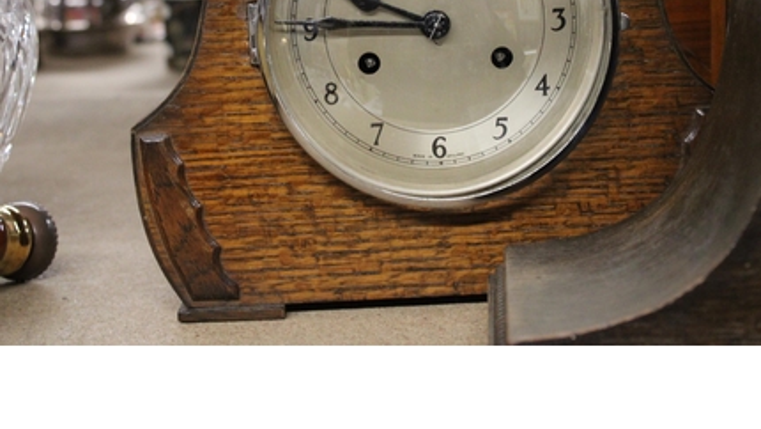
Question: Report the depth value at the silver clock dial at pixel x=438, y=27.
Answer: 72.2 centimeters

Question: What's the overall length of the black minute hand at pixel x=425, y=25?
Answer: 7.5 centimeters

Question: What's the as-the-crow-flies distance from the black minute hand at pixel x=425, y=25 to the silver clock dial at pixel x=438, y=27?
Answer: 0.5 centimeters

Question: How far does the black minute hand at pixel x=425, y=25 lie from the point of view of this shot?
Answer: 72.2 centimeters

